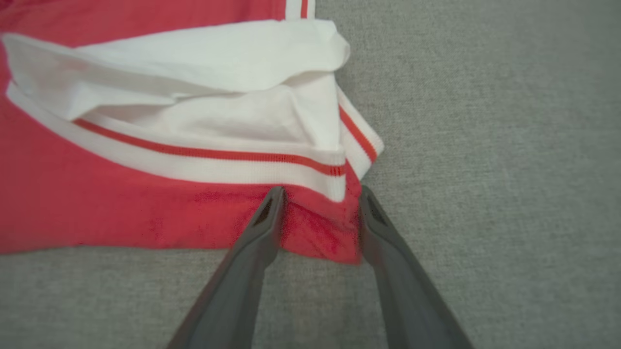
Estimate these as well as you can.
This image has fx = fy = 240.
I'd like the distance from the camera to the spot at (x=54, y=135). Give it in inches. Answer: The depth is 4.3 in.
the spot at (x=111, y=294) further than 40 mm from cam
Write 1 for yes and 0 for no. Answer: 1
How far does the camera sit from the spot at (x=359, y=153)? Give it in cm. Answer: Close to 10.1 cm.
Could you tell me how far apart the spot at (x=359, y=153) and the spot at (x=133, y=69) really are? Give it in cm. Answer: About 10.3 cm apart.
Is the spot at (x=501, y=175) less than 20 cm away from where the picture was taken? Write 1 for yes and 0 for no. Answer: 1
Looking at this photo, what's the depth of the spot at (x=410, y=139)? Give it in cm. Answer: 10.6 cm or so.
